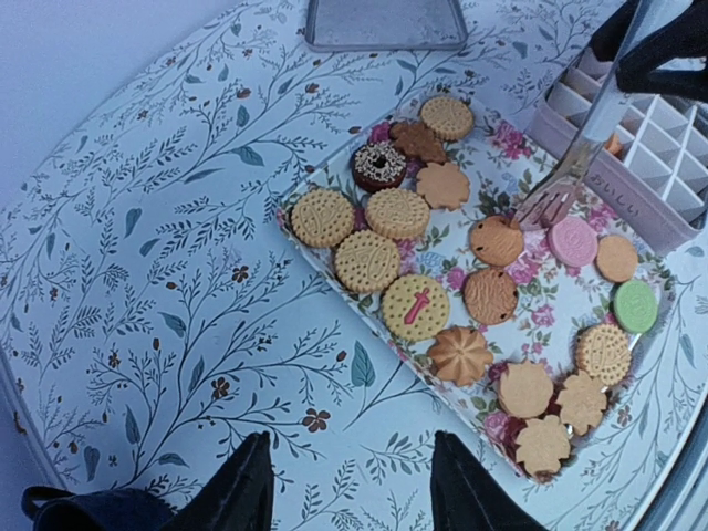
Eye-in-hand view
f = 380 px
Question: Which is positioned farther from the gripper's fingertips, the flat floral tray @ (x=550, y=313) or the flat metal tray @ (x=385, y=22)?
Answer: The flat metal tray

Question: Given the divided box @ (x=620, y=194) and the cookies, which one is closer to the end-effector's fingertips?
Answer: The cookies

